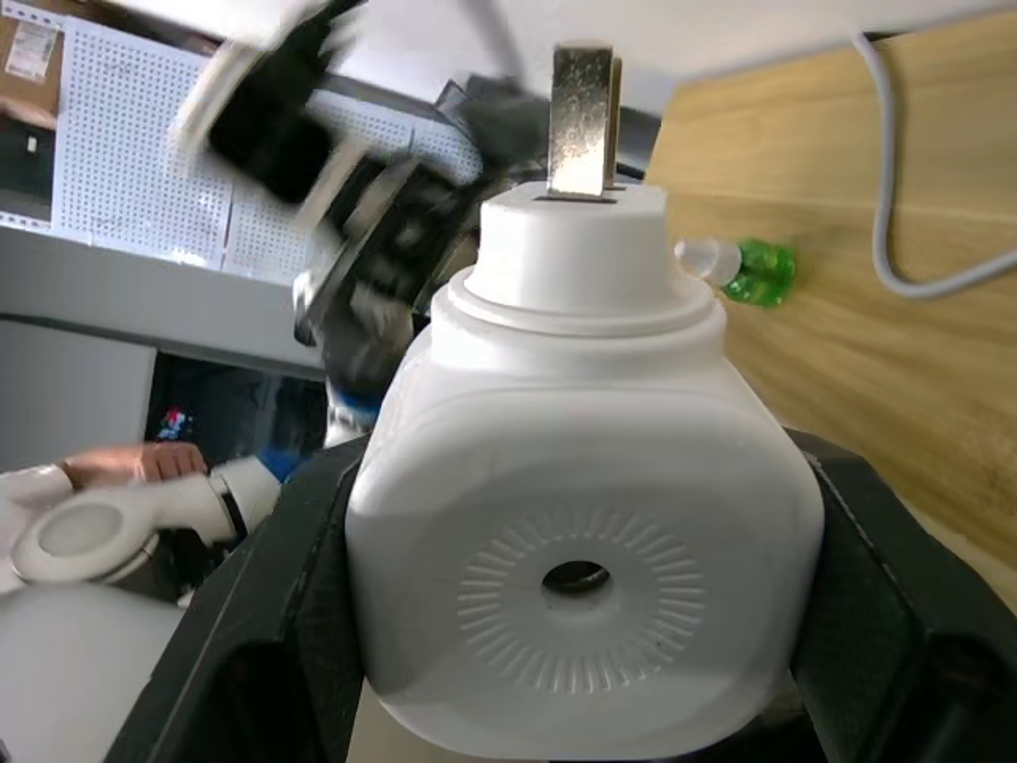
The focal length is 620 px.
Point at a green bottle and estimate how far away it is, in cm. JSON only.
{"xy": [754, 271], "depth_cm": 42.6}
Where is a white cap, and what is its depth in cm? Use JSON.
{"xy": [711, 261], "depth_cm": 41.8}
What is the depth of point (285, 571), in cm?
6.3
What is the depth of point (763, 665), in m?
0.08
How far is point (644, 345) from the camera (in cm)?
6.7
